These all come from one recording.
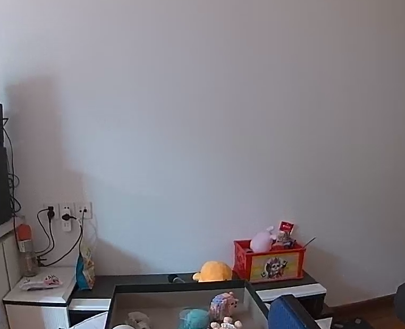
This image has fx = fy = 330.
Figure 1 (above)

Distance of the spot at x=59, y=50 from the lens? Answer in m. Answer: I'd estimate 1.53 m.
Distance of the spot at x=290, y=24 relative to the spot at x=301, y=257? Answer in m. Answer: My estimate is 1.28 m.
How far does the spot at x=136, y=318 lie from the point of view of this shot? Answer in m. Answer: I'd estimate 0.55 m.
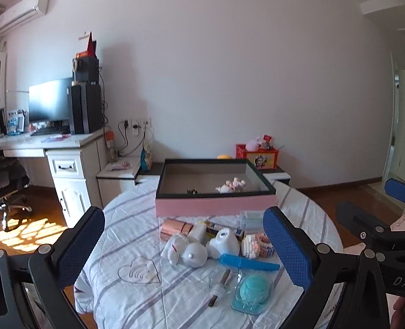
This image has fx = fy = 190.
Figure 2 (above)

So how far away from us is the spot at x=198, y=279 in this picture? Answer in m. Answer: 0.26 m or so.
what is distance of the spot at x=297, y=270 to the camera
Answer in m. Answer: Close to 0.07 m.
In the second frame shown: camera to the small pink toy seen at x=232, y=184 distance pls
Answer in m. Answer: Its depth is about 0.49 m.
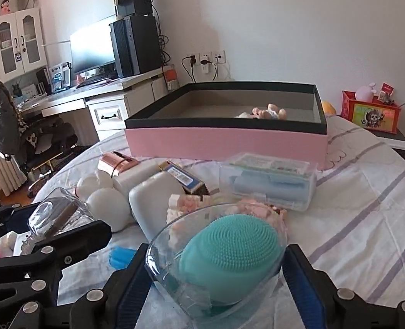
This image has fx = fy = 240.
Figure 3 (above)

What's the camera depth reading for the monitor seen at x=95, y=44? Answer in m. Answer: About 1.47 m from the camera.
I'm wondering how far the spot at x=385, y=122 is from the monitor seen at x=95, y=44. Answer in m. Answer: Approximately 1.96 m.
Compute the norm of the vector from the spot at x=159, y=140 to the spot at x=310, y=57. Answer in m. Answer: 1.27 m
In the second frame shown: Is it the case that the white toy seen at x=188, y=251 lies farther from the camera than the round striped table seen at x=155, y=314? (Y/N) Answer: Y.
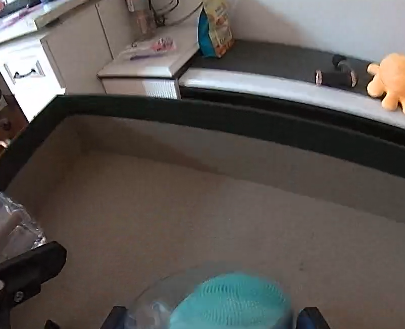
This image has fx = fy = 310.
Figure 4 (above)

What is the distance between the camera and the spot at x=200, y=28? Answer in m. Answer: I'd say 0.98 m.
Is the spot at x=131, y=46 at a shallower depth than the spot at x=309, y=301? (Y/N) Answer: N.
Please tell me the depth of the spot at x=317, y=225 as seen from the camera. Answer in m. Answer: Looks like 0.16 m.
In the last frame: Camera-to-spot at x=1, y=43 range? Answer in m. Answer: Roughly 0.84 m from the viewpoint.
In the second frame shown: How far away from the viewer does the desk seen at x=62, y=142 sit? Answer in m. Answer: Depth: 0.98 m.
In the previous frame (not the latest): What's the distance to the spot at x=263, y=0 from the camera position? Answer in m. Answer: It's about 1.13 m away.
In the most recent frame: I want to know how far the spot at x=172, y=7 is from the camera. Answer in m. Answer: Somewhere near 1.12 m.
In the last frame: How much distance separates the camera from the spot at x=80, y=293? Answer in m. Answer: Estimated at 0.15 m.
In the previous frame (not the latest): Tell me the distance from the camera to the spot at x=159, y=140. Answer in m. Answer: 0.33 m from the camera.
